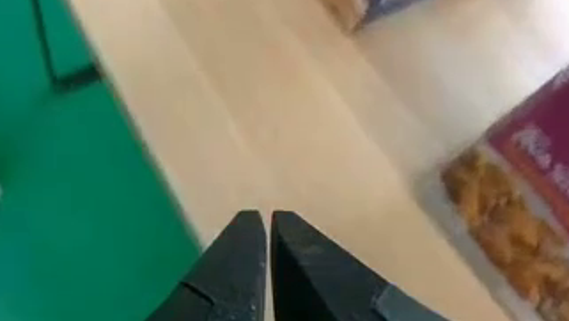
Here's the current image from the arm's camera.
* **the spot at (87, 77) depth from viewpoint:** 33.8 cm
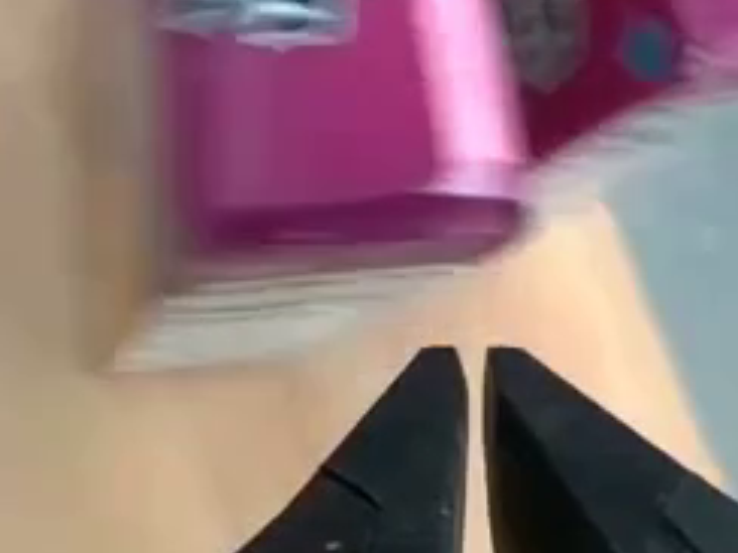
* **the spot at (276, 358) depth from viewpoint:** 22.8 cm
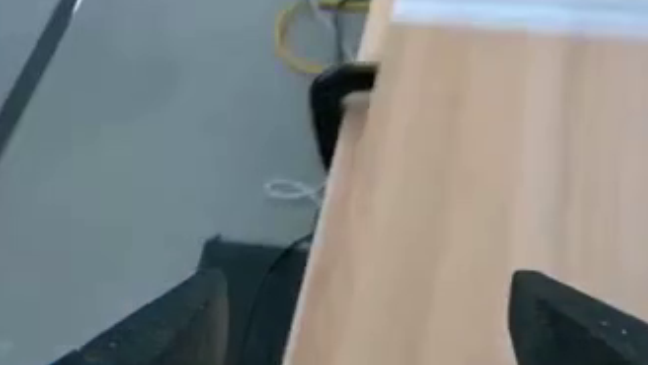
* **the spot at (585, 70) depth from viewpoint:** 32.5 cm
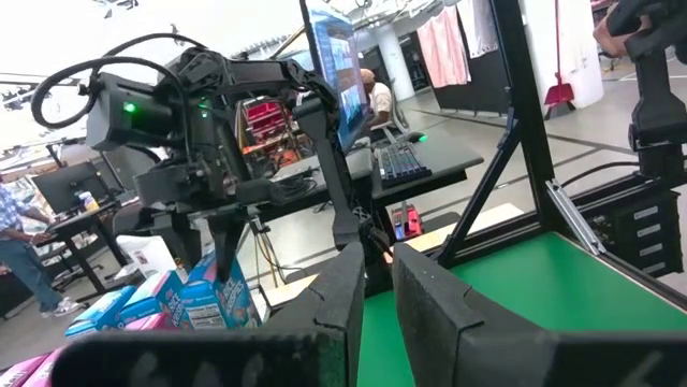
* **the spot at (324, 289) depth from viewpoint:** 7.3 cm
